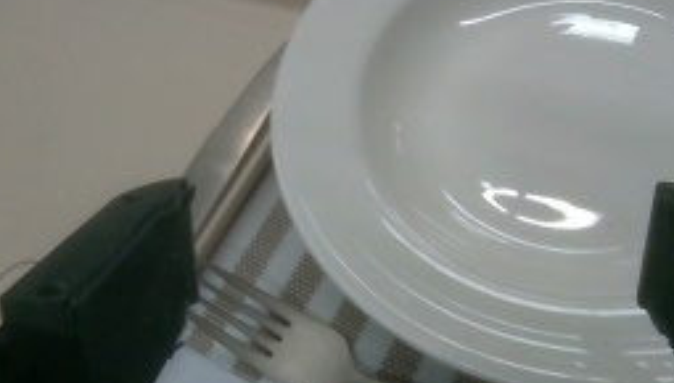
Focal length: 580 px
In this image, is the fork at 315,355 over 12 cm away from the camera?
Yes
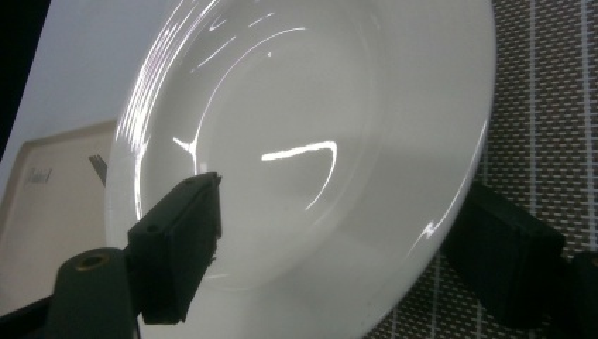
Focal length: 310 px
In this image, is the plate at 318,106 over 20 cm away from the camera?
No
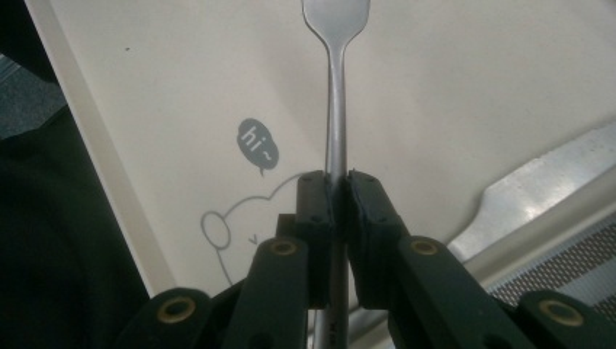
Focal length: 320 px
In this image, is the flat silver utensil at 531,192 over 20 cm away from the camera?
No
